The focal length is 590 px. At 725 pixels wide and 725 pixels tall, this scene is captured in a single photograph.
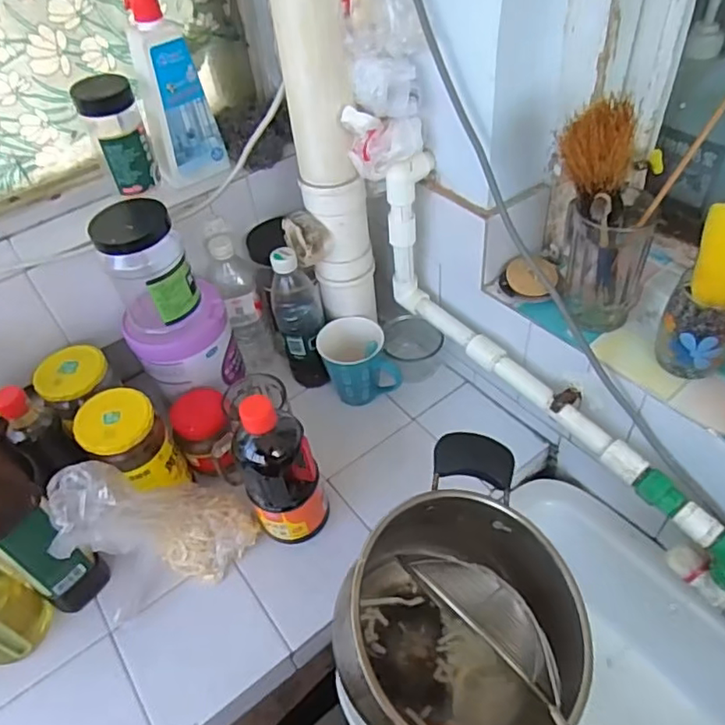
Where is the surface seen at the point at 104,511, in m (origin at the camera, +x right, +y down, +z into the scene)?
(-0.251, 0.144, 0.573)

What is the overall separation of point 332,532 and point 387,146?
45.9 cm

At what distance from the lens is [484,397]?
2.779 ft

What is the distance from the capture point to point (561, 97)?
24.94 inches

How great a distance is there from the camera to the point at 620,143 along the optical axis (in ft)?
1.62

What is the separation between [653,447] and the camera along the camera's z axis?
0.63 meters

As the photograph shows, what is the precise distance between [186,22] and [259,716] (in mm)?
1000

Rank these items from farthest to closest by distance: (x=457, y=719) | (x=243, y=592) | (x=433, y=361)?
(x=433, y=361)
(x=243, y=592)
(x=457, y=719)

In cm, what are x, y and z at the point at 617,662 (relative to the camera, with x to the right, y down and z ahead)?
(32.9, 38.8, 76.2)

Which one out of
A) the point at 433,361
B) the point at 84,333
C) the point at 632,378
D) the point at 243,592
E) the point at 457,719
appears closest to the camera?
the point at 457,719

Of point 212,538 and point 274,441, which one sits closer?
point 274,441

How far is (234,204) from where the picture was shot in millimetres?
800

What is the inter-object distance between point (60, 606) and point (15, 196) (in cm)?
48.9

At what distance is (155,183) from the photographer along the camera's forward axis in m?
0.75

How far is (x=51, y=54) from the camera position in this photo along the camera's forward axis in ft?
2.20

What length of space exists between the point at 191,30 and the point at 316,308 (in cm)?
38.6

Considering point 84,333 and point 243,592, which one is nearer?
point 243,592

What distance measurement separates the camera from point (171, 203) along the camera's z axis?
764 mm

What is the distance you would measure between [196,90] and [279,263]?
22.5cm

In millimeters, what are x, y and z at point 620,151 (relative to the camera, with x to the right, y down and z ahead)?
(219, -179, 500)

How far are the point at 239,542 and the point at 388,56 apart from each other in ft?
1.83

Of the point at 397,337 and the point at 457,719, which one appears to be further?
the point at 397,337

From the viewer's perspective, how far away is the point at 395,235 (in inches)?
29.25
